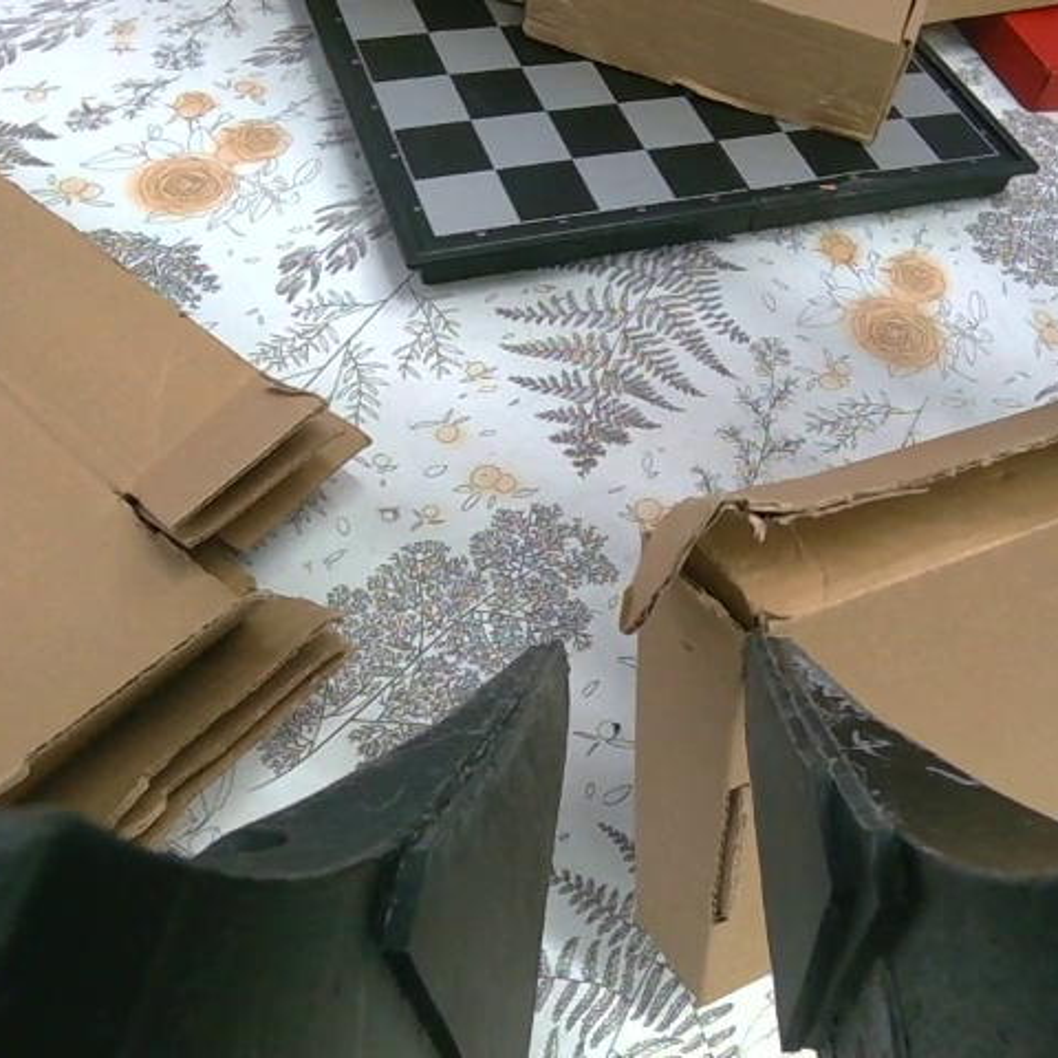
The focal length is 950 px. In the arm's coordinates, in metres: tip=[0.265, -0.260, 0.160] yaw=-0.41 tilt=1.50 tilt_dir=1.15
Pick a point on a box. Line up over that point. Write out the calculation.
Box: pixel (981, 567)
Going straight down, the gripper lands at: (584, 905)
Error right in the picture ≈ 0.059 m
Error up in the picture ≈ 0.022 m
Picture right, in the arm's axes = (cos(yaw), sin(yaw)) = (cos(-0.41), sin(-0.41)) = (0.917, -0.399)
Picture up, in the arm's axes = (-sin(yaw), cos(yaw)) = (0.399, 0.917)
Move = error right × picture right + error up × picture up = 0.059 × (0.917, -0.399) + 0.022 × (0.399, 0.917) = (0.063, -0.003) m
New position = tip + move = (0.265, -0.260) + (0.063, -0.003) = (0.328, -0.263) m
Length of the move = √(0.063² + (-0.003)²) = 0.063 m
Already lined up (within 0.02 m)? 0.063 ≥ 0.02, so no
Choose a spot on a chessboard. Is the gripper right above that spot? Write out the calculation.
Chessboard: pixel (554, 159)
Going straight down, the gripper lands at: (584, 905)
Error right in the picture ≈ -0.032 m
Error up in the picture ≈ 0.306 m
Picture right, in the arm's axes = (cos(yaw), sin(yaw)) = (cos(-0.41), sin(-0.41)) = (0.917, -0.399)
Picture up, in the arm's axes = (-sin(yaw), cos(yaw)) = (0.399, 0.917)
Move = error right × picture right + error up × picture up = -0.032 × (0.917, -0.399) + 0.306 × (0.399, 0.917) = (0.093, 0.293) m
New position = tip + move = (0.265, -0.260) + (0.093, 0.293) = (0.358, 0.033) m
Length of the move = √(0.093² + 0.293²) = 0.307 m
Lined up (within 0.02 m)? 0.307 ≥ 0.02, so no
